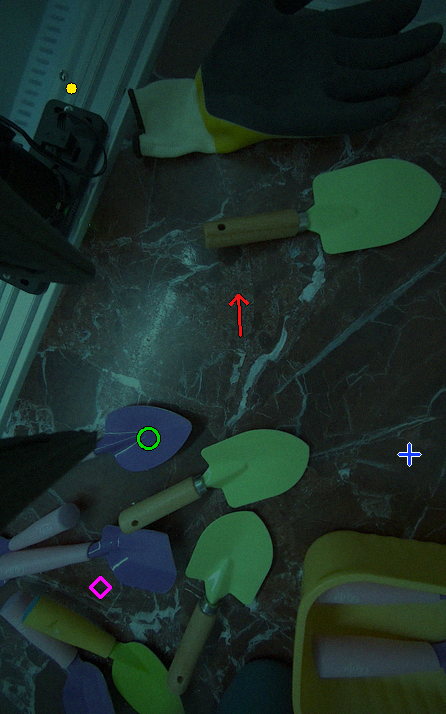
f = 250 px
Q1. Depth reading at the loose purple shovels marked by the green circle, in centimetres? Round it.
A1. approximately 27 cm

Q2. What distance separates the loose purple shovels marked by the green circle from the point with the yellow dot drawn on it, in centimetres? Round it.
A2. approximately 36 cm

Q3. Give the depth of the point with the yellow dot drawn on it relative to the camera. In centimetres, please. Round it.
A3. approximately 24 cm

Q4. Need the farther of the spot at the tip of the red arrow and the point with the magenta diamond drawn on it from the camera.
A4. the point with the magenta diamond drawn on it

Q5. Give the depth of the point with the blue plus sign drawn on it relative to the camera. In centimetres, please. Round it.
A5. approximately 23 cm

